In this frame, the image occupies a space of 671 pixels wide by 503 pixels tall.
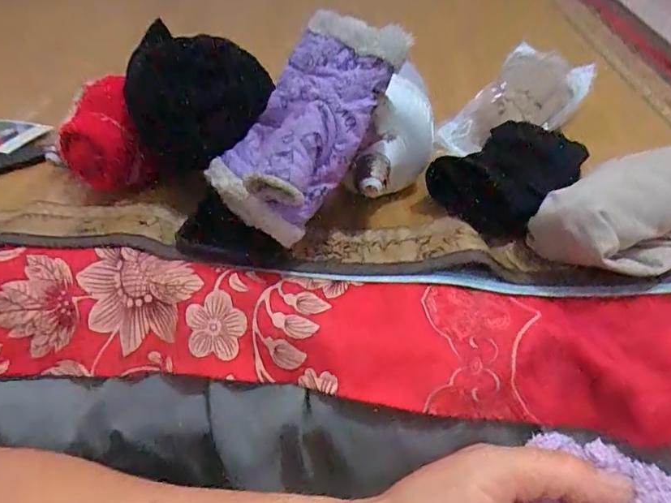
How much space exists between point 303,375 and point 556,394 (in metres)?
0.155

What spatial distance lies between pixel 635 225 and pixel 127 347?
33.8 centimetres

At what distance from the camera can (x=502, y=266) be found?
343mm

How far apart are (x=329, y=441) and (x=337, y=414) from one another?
0.019 m

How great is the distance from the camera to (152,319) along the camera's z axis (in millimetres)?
322

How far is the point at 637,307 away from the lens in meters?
0.318

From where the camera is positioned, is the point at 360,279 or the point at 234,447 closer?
the point at 234,447

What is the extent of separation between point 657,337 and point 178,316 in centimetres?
30.0

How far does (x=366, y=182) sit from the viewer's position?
348 millimetres

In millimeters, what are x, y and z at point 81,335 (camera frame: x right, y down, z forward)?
(-168, 56, 325)

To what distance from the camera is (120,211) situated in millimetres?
371

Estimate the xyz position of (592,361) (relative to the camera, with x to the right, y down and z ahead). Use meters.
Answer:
(0.156, 0.067, 0.299)

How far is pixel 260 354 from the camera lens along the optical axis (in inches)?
12.31

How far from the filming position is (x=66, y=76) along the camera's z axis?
1.678 ft

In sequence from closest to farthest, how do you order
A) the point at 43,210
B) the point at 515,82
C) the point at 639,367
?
the point at 639,367, the point at 43,210, the point at 515,82

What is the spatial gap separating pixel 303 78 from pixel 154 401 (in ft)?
0.753

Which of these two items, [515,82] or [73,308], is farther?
[515,82]

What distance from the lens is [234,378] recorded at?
312 mm

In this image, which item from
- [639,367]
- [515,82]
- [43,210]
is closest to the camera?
[639,367]

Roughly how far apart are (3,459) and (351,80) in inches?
10.76

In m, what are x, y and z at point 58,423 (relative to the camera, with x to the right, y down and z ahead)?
(-0.180, 0.111, 0.318)

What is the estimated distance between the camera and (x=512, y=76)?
486mm

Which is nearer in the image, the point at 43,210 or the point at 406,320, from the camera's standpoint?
the point at 406,320
